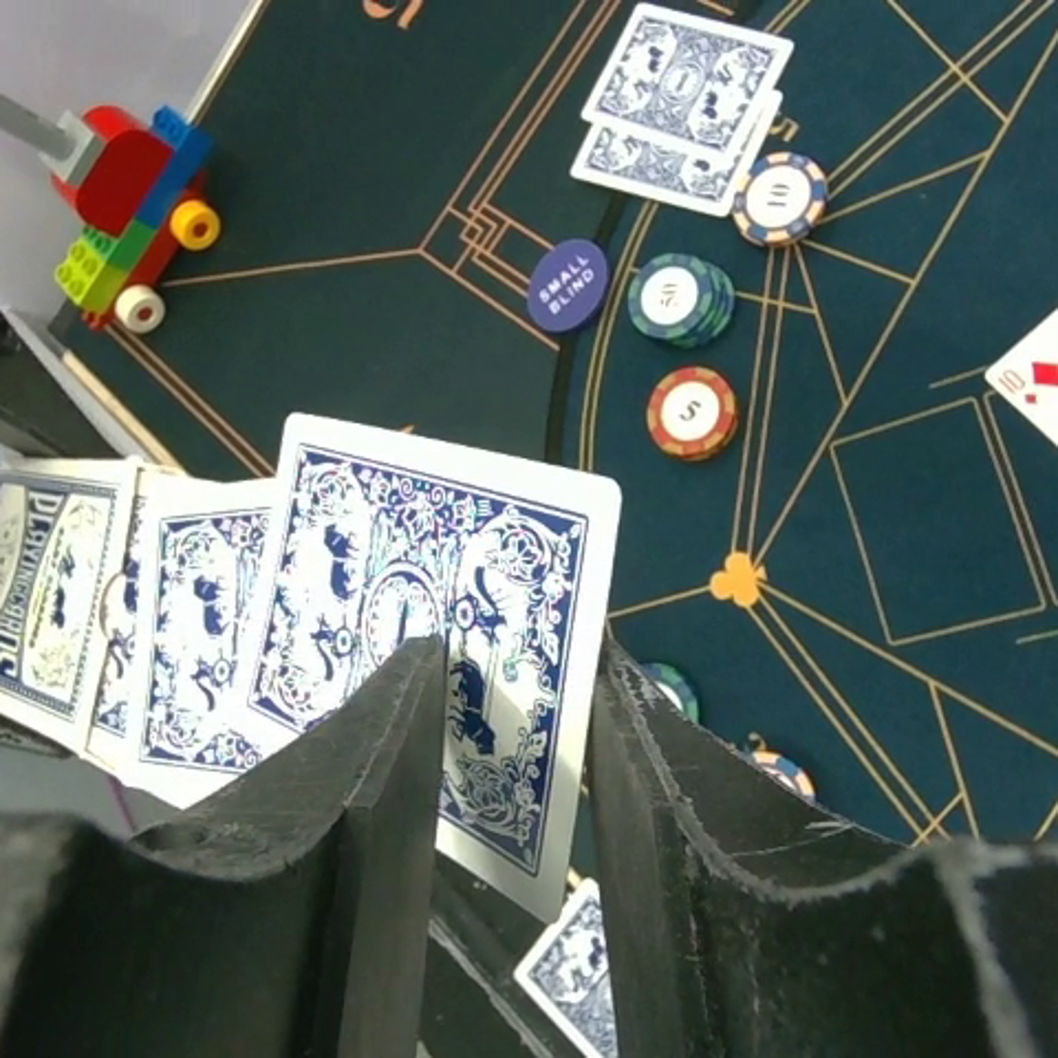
If your eyes travel down the frame, which of the red-orange chip near (693, 419) or the top card near (693, 67) is the final one they meet?
the red-orange chip
Turn the image a quarter turn counterclockwise. Which of the top card near (693, 67) or the red-orange chip near (693, 419) would then be further left?
the top card
Should the camera pan left to bring the white-and-blue playing-card box near (12, 633) to the centre of the shot?
yes
